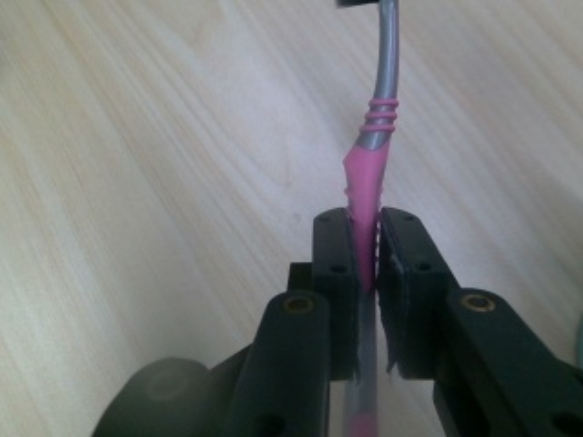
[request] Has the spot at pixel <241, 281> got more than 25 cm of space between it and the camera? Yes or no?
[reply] no
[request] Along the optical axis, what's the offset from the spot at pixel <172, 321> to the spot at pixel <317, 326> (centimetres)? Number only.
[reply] -9.8
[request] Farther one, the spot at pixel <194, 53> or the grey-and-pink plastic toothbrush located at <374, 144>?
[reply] spot at pixel <194, 53>
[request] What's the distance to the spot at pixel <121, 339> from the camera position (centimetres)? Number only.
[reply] 16.4
